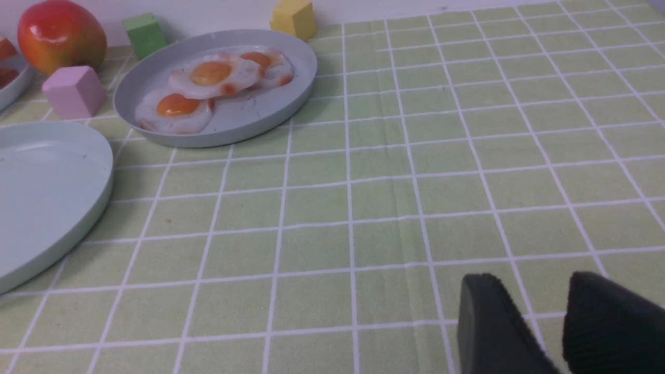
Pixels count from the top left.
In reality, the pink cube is 4.7 cm wide.
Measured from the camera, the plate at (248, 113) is 41.6 cm away.
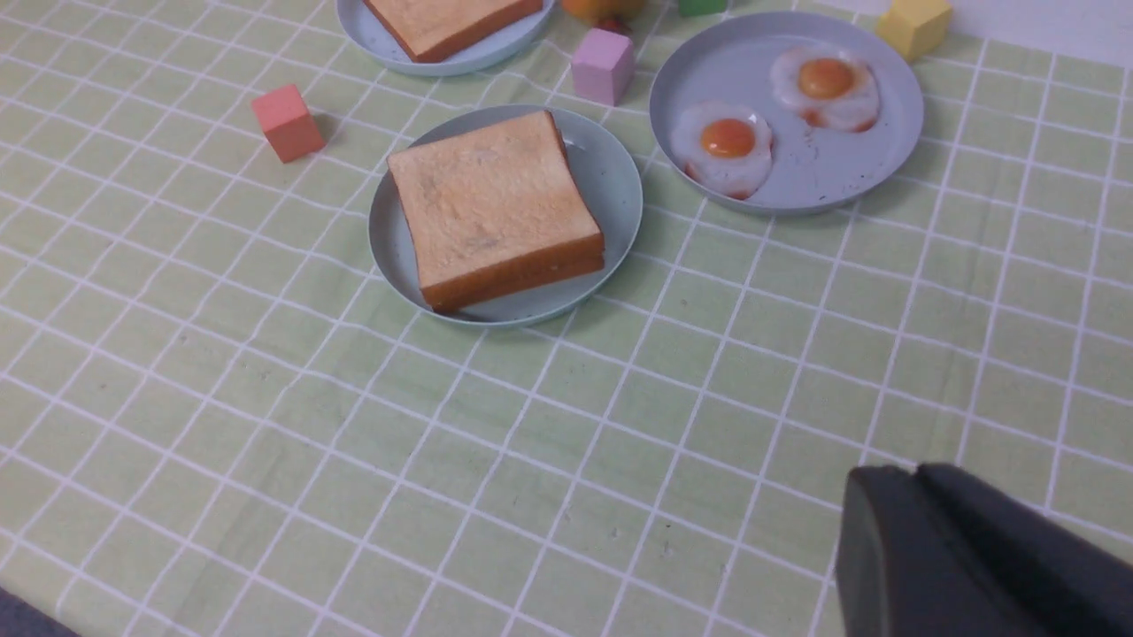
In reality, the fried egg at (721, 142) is 7.4 cm wide.
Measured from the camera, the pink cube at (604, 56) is 58.3 cm away.
